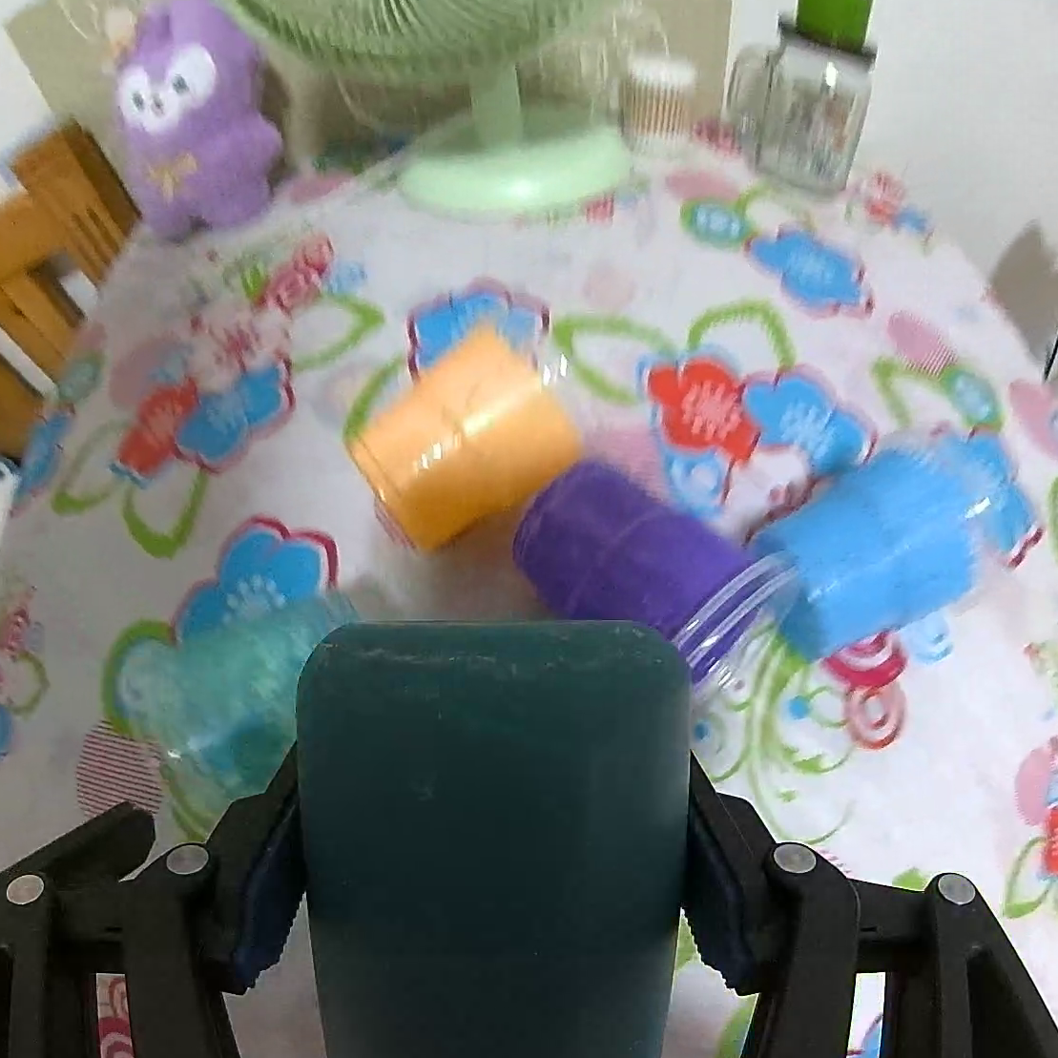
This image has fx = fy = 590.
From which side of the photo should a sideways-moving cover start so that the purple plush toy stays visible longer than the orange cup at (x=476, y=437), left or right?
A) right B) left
A

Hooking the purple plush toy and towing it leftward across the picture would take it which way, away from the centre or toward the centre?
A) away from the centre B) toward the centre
A

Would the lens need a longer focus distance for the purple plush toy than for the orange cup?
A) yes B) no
A

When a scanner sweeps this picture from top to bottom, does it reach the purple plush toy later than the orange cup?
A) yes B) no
B

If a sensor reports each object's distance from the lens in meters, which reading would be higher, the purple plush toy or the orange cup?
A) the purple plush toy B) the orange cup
A

